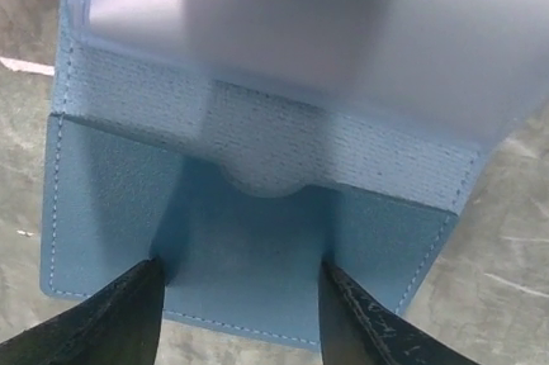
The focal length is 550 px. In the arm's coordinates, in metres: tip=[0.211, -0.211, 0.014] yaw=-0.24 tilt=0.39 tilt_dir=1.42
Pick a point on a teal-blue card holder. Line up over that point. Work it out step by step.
Teal-blue card holder: at (259, 219)
Going straight down, the gripper lands at: (240, 267)
Error right in the image ≈ 0.005 m
Error up in the image ≈ 0.016 m
Image right, in the arm's axes = (cos(yaw), sin(yaw)) = (cos(-0.24), sin(-0.24)) = (0.971, -0.238)
Image up, in the arm's axes = (-sin(yaw), cos(yaw)) = (0.238, 0.971)
Move = error right × image right + error up × image up = 0.005 × (0.971, -0.238) + 0.016 × (0.238, 0.971) = (0.009, 0.014) m
Target = tip + move = (0.211, -0.211) + (0.009, 0.014) = (0.220, -0.197) m
Distance to move = √(0.009² + 0.014²) = 0.017 m
Already lined up (within 0.02 m)? 0.017 < 0.02, so yes
